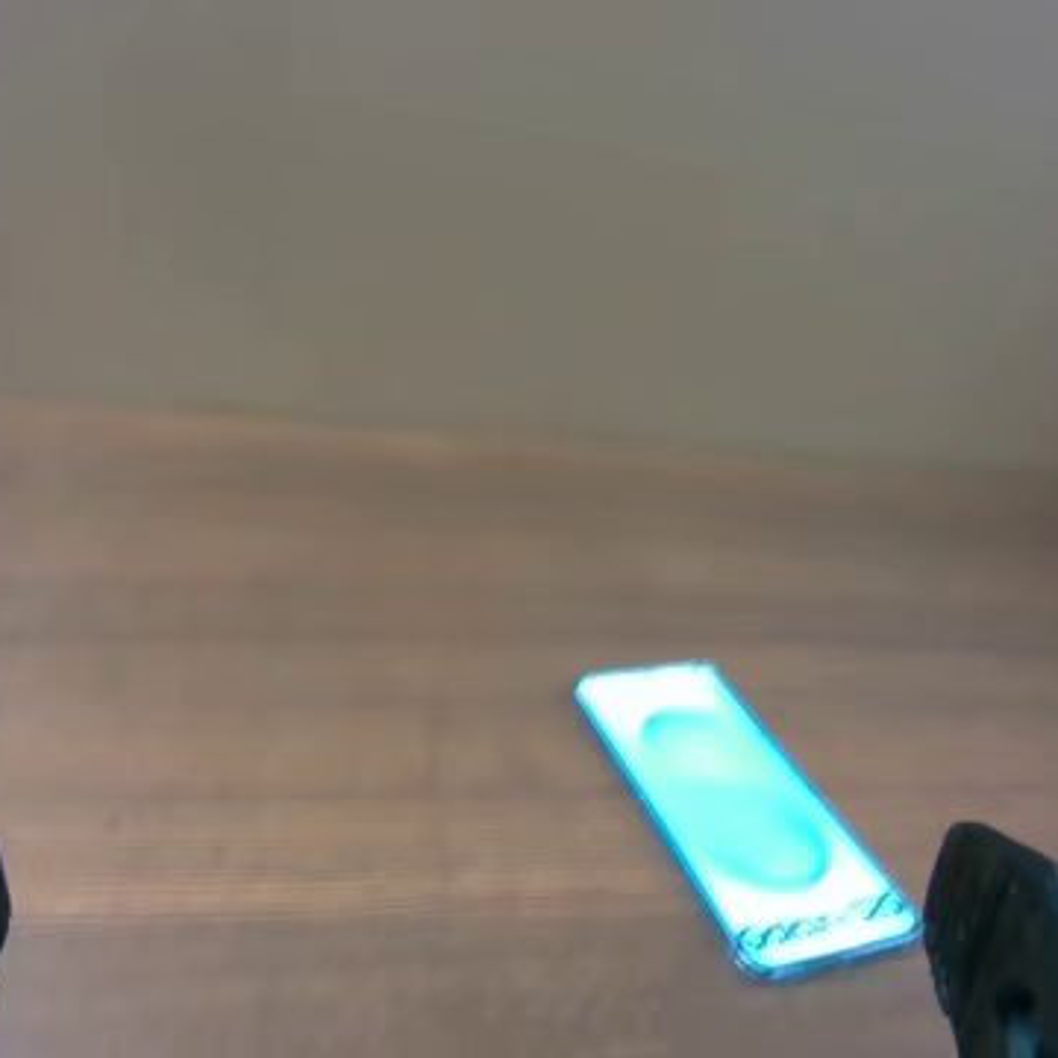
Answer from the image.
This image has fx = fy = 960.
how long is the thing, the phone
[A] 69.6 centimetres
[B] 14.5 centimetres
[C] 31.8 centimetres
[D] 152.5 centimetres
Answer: B
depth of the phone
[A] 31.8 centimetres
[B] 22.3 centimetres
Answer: A
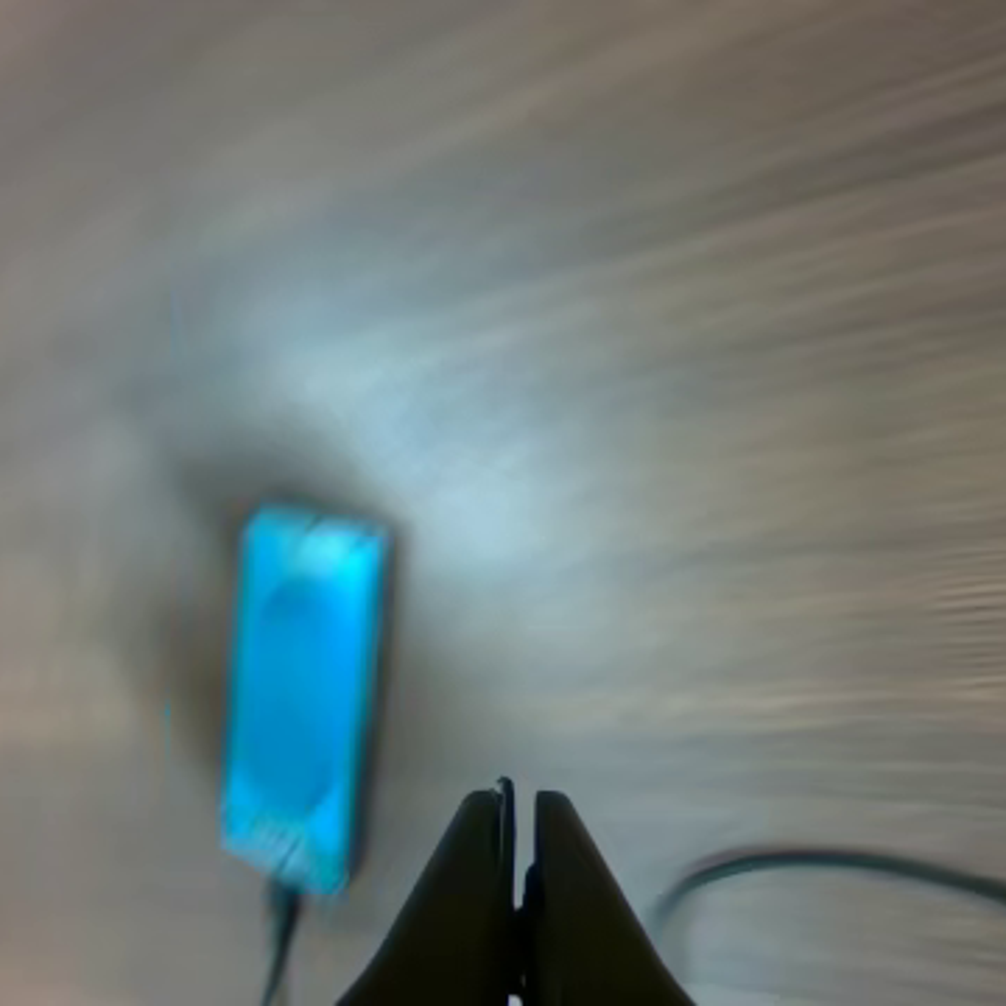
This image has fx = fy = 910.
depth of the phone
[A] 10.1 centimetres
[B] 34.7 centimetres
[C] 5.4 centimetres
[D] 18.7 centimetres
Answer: B
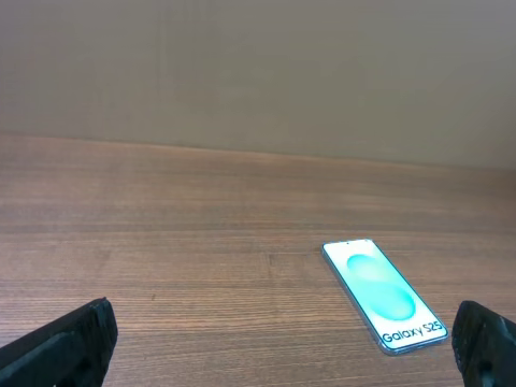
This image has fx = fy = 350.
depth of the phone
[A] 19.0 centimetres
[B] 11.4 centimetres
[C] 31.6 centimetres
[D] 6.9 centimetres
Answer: C
